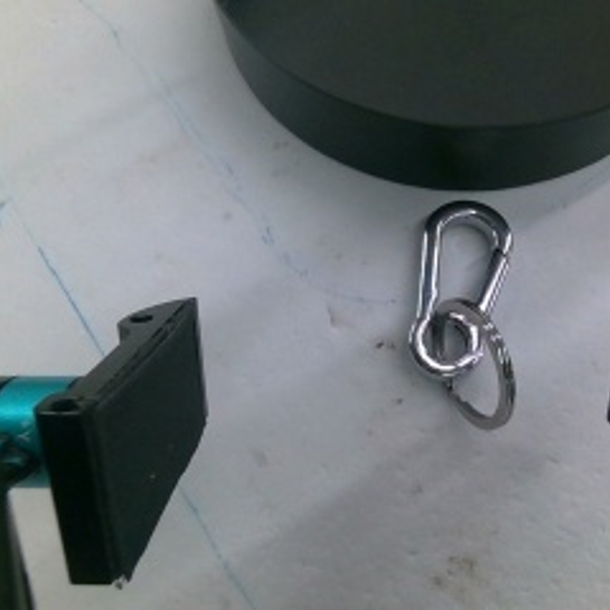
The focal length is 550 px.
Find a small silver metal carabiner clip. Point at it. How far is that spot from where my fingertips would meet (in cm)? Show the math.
Where the fingertips would meet: at (400, 341), depth ≈ 11.4 cm
Small silver metal carabiner clip: at (458, 311), depth ≈ 13.9 cm
Forward = object depth − fingertip depth = 13.9 − 11.4 = 2.5 cm
Right of the fingertips ≈ 1.7 cm
Down from the fingertips ≈ -0.6 cm
Straight-line distance = √(forward² + right² + down²) = √(2.5² + 1.7² + (-0.6)²) = 3.1 cm
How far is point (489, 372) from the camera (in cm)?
13.8
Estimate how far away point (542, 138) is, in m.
0.13
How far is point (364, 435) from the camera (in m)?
0.13
